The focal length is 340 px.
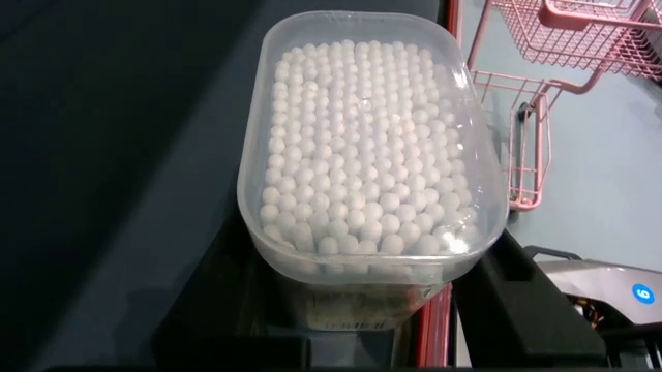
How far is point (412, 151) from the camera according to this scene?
9.5 cm

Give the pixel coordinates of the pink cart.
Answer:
(580, 42)

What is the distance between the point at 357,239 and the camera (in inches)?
3.27

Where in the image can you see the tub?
[367,145]

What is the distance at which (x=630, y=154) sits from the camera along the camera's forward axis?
4.433 ft

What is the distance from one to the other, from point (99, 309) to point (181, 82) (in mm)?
140

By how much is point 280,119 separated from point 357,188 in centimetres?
3.2

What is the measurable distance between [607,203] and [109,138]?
151.5cm

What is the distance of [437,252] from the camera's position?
8.3cm

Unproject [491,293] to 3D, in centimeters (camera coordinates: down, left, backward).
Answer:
(2.6, -4.1, -8.6)

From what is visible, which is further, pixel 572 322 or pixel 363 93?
pixel 363 93

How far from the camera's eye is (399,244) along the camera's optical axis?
3.22 inches

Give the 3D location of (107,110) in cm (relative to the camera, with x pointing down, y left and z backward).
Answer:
(-5.0, 13.5, -20.3)

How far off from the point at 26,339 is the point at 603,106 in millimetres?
1977

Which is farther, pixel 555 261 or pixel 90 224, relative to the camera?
pixel 555 261

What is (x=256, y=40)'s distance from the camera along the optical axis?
238mm

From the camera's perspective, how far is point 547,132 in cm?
132.8

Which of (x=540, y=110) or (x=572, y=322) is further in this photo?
(x=540, y=110)

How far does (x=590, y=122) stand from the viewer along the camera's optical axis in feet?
4.743
